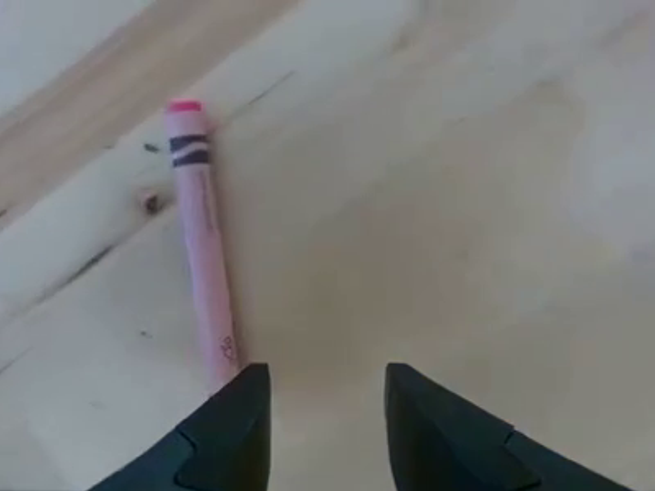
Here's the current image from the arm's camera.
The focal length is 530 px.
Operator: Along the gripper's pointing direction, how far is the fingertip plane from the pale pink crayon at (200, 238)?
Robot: approx. 0.027m
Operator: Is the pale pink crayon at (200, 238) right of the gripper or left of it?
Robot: left
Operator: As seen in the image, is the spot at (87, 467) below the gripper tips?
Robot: yes
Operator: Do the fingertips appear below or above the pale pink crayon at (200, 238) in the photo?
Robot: below
